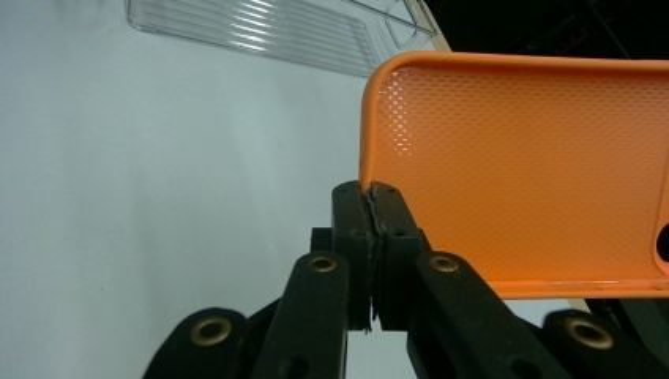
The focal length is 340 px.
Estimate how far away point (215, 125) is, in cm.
23.5
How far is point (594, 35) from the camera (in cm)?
95.3
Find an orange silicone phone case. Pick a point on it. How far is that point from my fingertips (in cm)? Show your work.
Where the fingertips would meet: pixel (360, 215), depth ≈ 11.2 cm
Orange silicone phone case: pixel (516, 142), depth ≈ 9.8 cm
Forward = object depth - fingertip depth = 9.8 - 11.2 = -1.4 cm
Right of the fingertips ≈ 4.4 cm
Down from the fingertips ≈ -2.2 cm
Total distance = sqrt(forward^2 + right^2 + down^2) = sqrt((-1.4)^2 + 4.4^2 + (-2.2)^2) = 5.1 cm
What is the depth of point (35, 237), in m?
0.16
